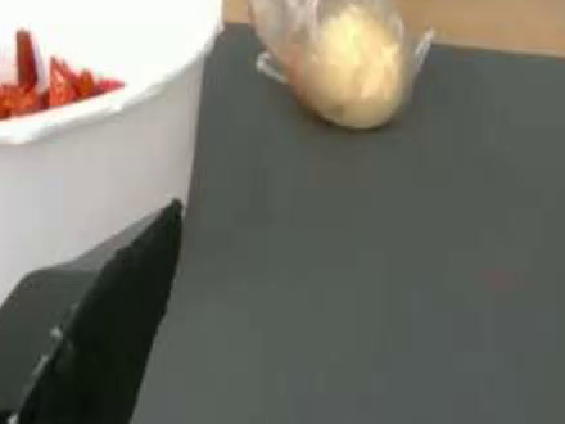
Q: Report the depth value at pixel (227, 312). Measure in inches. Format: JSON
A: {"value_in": 12.5}
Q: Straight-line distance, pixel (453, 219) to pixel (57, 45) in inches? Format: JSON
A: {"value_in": 10.4}
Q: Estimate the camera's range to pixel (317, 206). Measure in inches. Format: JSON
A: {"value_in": 15.1}
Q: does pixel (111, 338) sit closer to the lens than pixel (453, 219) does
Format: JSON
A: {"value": true}
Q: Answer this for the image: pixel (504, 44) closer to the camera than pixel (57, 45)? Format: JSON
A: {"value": false}
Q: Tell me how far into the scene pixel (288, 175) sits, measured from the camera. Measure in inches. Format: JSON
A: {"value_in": 15.9}
